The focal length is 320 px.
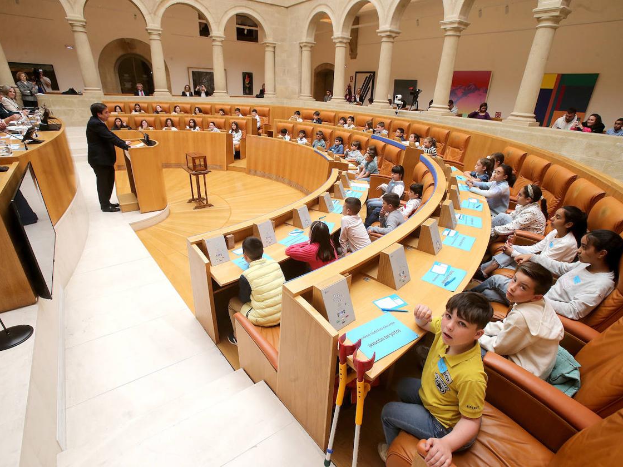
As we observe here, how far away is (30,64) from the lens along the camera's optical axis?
1164cm

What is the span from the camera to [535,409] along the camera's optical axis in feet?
4.65

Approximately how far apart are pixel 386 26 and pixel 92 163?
8.29m

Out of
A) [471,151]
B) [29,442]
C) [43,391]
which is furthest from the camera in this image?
[471,151]

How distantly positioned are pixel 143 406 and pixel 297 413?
1085 mm

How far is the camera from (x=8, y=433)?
134 cm

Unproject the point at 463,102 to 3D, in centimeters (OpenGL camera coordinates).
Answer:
(554, 480, -1158)

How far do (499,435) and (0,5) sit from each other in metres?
17.1

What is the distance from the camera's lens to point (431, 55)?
12.2 meters

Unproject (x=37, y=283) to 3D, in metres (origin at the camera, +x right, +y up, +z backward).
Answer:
(-1.77, -0.33, -2.07)

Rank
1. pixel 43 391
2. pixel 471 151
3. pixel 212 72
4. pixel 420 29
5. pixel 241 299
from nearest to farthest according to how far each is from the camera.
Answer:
pixel 43 391
pixel 241 299
pixel 471 151
pixel 420 29
pixel 212 72

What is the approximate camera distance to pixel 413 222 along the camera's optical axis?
261 cm

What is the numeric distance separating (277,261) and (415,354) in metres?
1.30

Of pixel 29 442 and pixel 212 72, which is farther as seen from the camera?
pixel 212 72

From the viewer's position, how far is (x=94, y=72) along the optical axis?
33.2 feet

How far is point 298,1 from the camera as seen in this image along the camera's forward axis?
457 inches

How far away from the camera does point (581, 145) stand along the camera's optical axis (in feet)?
17.5

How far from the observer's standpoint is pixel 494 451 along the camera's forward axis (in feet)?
4.43

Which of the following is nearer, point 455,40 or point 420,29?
point 455,40

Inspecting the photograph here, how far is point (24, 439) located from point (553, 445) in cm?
227

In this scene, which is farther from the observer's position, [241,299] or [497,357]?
[241,299]

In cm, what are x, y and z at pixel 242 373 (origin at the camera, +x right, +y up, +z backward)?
(-49, -101, -229)

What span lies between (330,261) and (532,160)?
412cm
